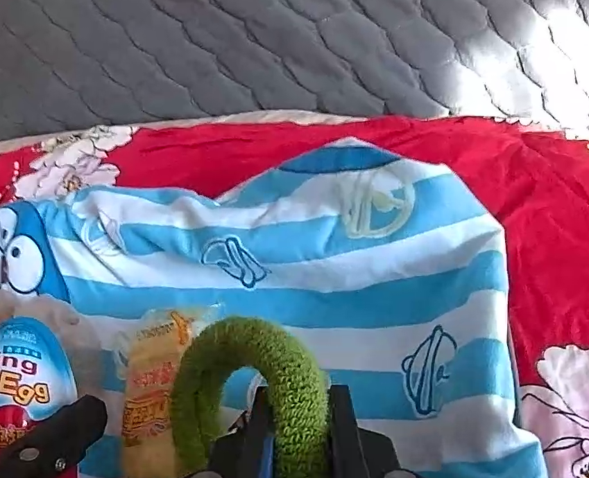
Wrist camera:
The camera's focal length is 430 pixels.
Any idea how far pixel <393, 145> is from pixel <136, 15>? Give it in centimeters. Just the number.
30

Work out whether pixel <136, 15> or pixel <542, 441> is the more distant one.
pixel <136, 15>

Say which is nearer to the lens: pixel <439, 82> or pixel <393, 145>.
pixel <393, 145>

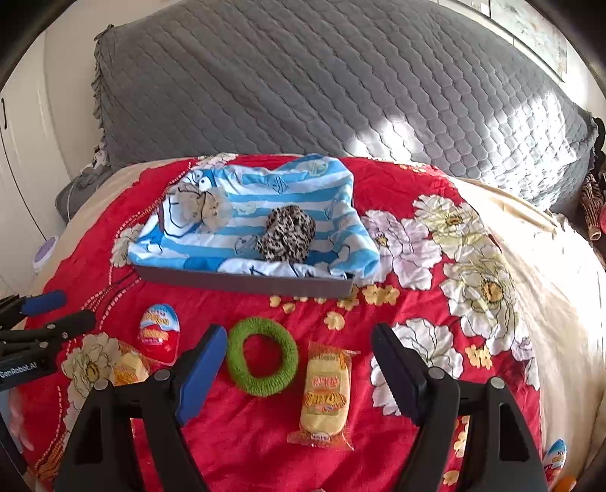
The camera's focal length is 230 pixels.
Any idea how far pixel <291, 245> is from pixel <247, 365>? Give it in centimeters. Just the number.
15

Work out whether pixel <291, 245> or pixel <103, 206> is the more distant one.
pixel <103, 206>

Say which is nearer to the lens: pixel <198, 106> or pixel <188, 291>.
pixel <188, 291>

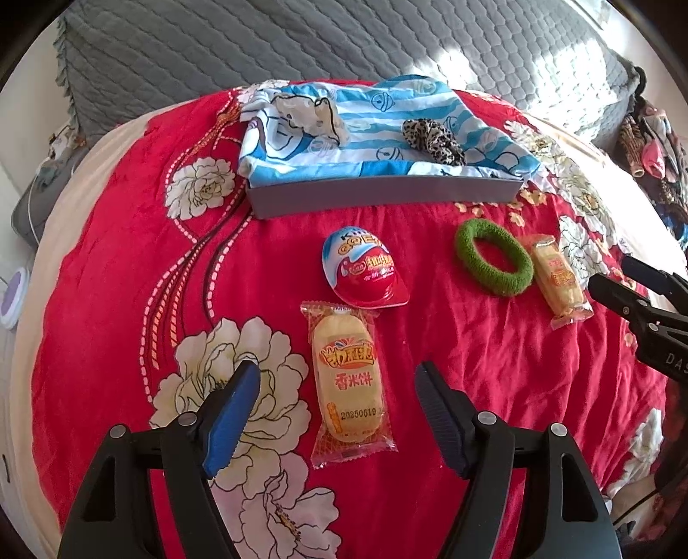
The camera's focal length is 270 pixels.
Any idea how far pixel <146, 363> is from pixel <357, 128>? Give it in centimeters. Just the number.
31

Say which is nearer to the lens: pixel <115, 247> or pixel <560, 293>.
pixel <560, 293>

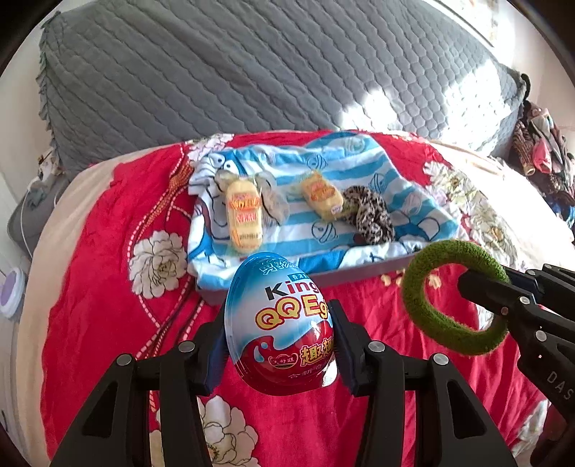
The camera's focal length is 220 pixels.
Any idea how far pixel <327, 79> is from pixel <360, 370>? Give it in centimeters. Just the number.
62

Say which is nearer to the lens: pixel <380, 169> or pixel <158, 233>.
pixel <158, 233>

